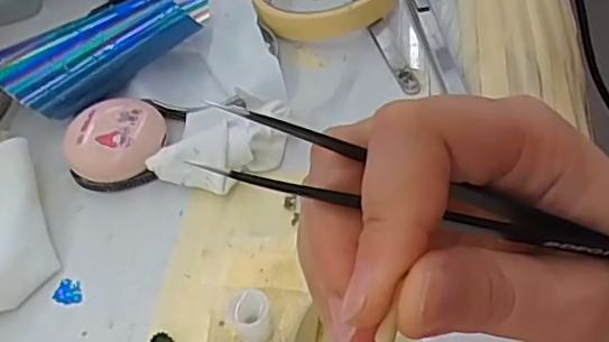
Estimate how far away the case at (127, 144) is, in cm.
31.8
